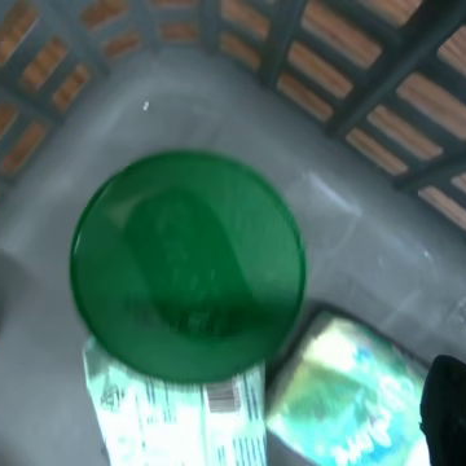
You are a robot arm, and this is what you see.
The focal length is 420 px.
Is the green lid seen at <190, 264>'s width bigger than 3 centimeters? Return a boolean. True
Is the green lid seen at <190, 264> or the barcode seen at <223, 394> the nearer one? green lid
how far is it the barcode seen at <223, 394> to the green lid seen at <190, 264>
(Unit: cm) 8.7
